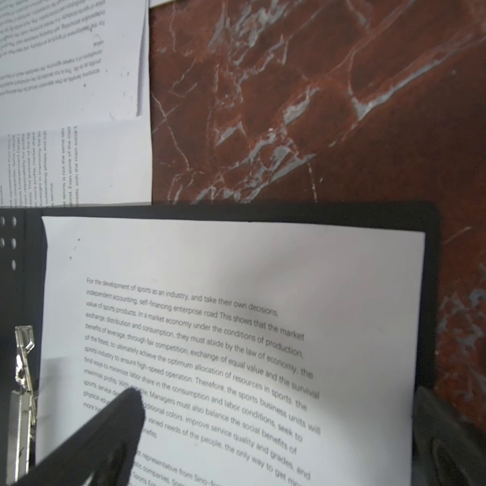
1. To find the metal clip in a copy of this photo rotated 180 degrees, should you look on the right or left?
Right
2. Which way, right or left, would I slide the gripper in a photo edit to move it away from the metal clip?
Right
